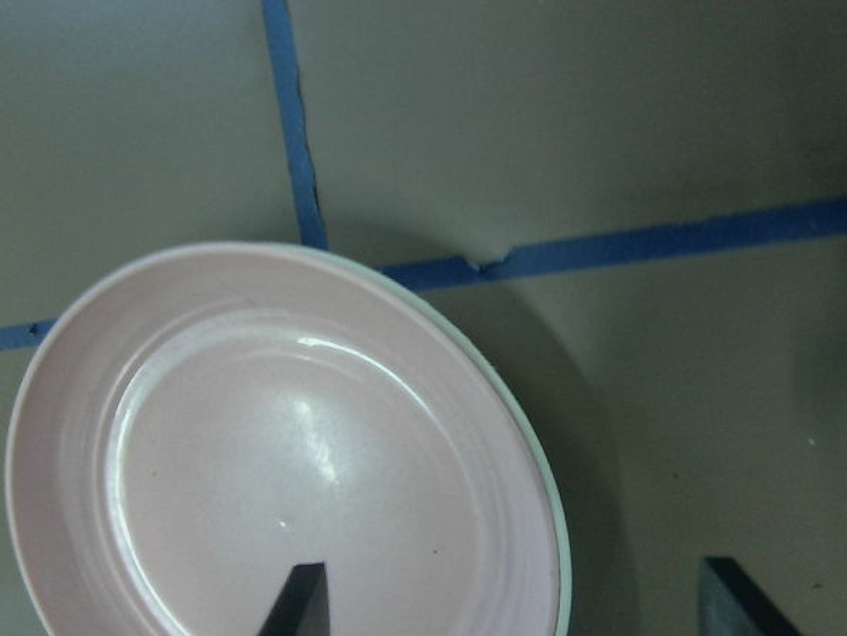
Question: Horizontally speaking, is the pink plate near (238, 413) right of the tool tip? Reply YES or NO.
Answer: NO.

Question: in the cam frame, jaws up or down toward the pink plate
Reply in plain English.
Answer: To point right at the pink plate, the image-frame shift for the gripper is up.

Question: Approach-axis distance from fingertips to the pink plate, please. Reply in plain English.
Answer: For the fingertips to be even with the pink plate, the arm must advance 88 mm.

